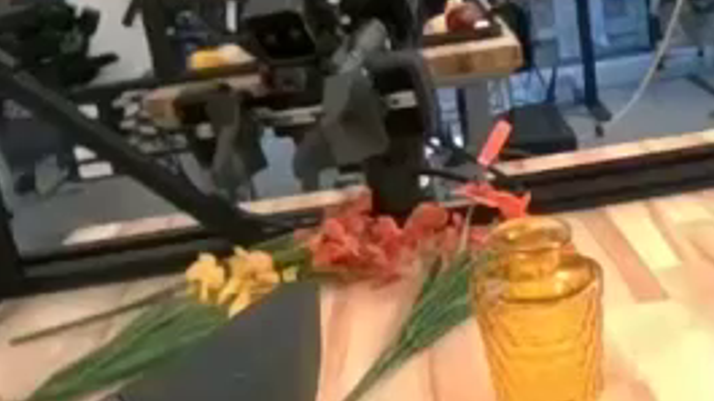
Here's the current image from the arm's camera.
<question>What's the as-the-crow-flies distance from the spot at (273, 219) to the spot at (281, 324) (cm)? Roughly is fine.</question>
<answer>69 cm</answer>
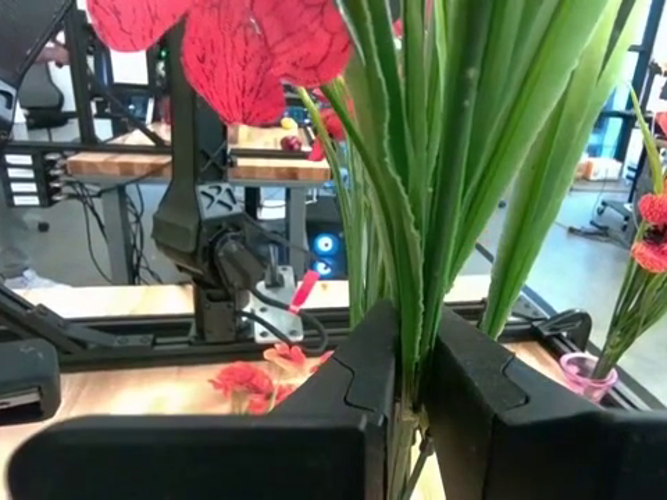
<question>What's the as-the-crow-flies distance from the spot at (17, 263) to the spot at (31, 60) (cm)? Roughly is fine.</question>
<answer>260 cm</answer>
